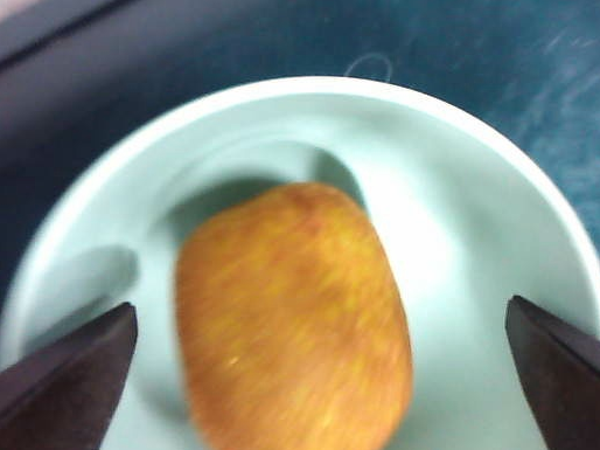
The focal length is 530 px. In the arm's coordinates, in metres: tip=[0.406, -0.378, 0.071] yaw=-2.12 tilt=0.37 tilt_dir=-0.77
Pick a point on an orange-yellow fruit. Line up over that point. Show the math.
Orange-yellow fruit: at (293, 331)
Spot straight below the gripper: (328, 314)
Error right in the image ≈ -0.008 m
Error up in the image ≈ -0.002 m
Image right, in the arm's axes = (cos(yaw), sin(yaw)) = (cos(-2.12), sin(-2.12)) = (-0.522, -0.853)
Image up, in the arm's axes = (-sin(yaw), cos(yaw)) = (0.853, -0.522)
Move = error right × image right + error up × image up = -0.008 × (-0.522, -0.853) + (-0.002) × (0.853, -0.522) = (0.002, 0.008) m
Goal = tip + move = (0.406, -0.378) + (0.002, 0.008) = (0.408, -0.370) m
Distance to move = √(0.002² + 0.008²) = 0.008 m
Already lined up (within 0.02 m)? 0.008 < 0.02, so yes
